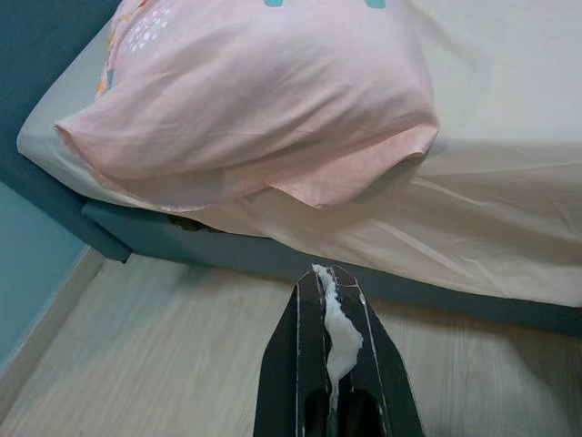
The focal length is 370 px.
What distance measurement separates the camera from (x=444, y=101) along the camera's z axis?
1.264 ft

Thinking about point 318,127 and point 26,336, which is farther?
point 26,336

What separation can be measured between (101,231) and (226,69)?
0.717m

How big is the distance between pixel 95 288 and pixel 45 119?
49.1 centimetres

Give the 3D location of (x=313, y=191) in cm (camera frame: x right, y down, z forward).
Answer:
(2.1, -3.0, 42.1)

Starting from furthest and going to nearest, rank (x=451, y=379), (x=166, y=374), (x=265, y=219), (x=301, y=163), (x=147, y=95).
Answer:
1. (x=166, y=374)
2. (x=451, y=379)
3. (x=265, y=219)
4. (x=301, y=163)
5. (x=147, y=95)

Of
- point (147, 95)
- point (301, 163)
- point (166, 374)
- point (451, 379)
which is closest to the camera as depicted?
point (147, 95)

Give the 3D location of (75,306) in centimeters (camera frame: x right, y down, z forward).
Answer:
(-57.2, 22.9, 95.8)

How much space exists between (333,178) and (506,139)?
171 millimetres

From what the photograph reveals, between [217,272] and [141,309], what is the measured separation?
20.9 centimetres

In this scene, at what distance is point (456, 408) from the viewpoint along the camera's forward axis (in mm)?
596

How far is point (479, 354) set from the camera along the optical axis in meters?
0.628

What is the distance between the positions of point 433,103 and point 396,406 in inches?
13.18

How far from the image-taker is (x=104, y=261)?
1.020 meters

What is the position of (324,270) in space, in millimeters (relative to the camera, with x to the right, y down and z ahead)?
(8, 14, 99)

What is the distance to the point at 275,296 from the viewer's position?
816 millimetres

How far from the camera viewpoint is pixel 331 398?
0.224 feet

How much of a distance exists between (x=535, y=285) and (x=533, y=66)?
248 mm

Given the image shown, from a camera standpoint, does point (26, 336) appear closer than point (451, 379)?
No

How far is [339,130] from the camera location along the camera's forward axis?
14.09 inches

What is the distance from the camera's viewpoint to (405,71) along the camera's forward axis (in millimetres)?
331

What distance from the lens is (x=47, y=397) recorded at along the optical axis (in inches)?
32.93

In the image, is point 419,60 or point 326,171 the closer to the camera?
point 419,60
